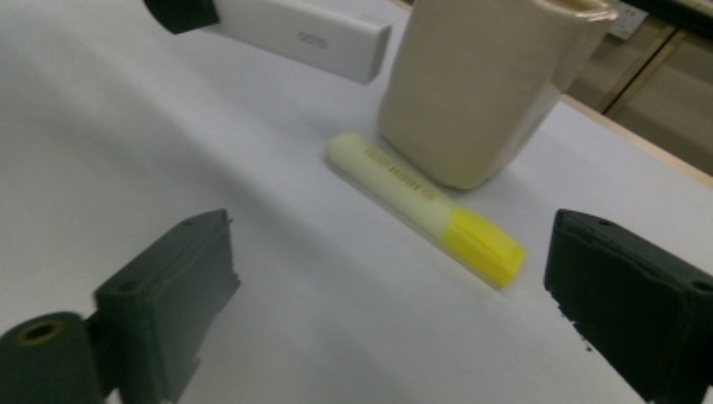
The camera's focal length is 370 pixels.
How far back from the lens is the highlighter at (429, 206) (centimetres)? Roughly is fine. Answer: I'd estimate 19 cm.
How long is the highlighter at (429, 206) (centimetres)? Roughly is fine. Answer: I'd put the highlighter at (429, 206) at 12 cm.
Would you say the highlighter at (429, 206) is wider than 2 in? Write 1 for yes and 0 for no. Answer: 0
